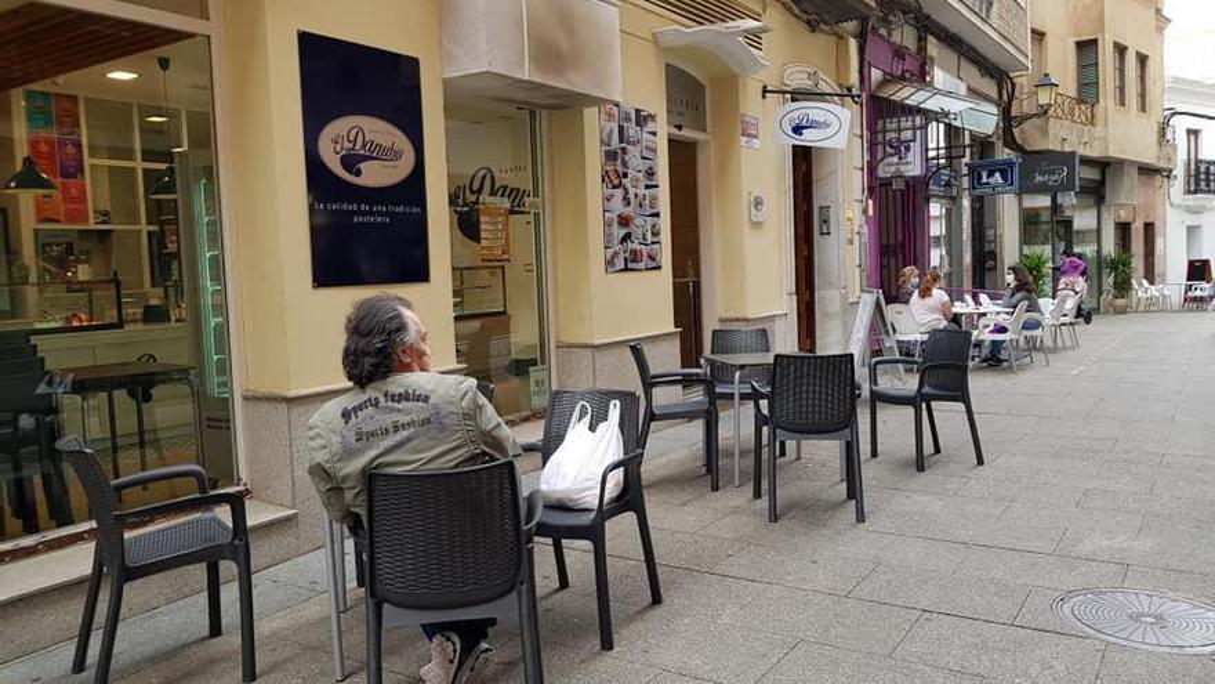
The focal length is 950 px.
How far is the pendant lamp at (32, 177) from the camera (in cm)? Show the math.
Endpoints: (0, 188), (57, 188)
Real span ≈ 32.0 cm
Apparent span = 57 - 0 = 57 px
Distance = focal length · real span / apparent span = 950 · 32.0 / 57 = 533.3 cm
